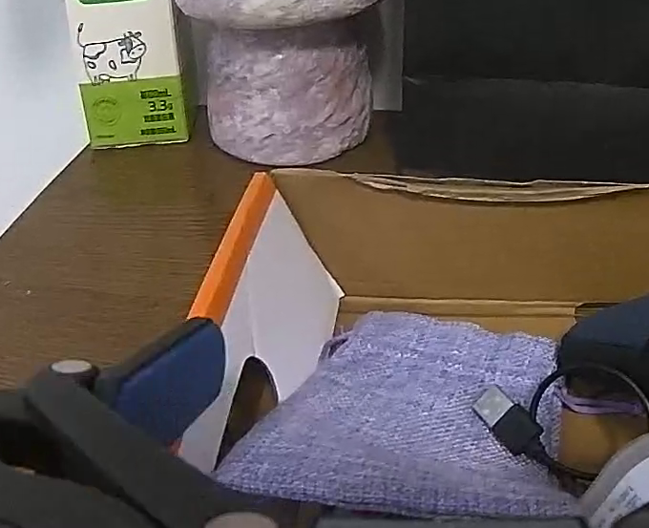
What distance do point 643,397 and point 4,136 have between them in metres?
0.607

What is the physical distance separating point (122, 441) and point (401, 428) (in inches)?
6.35

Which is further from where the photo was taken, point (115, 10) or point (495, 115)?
point (115, 10)

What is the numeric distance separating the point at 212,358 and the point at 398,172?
0.298 meters

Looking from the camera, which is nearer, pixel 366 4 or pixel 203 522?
pixel 203 522

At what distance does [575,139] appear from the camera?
38.7cm

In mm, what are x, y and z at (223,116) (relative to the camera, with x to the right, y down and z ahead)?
(-65, -92, 445)

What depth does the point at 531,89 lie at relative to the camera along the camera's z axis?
377 mm

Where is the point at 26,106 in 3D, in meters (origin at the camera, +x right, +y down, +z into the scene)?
(-0.281, -0.133, 0.610)

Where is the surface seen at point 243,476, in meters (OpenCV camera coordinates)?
(-0.023, 0.058, 0.189)

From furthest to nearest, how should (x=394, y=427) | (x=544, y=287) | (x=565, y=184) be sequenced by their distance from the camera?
(x=544, y=287), (x=565, y=184), (x=394, y=427)

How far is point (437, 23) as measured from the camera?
0.369 meters

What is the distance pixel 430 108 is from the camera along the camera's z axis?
1.300 ft

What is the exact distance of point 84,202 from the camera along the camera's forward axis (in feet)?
1.402

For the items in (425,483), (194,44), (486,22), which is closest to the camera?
(425,483)

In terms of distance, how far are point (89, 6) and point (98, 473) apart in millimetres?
409

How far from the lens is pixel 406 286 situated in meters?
0.316

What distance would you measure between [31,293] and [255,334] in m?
0.172

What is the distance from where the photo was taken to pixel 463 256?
30.2cm

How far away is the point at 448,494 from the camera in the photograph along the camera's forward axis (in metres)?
0.177

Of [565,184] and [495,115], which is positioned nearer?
[565,184]

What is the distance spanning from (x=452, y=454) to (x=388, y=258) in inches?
4.13

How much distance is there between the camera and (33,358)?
0.317 metres
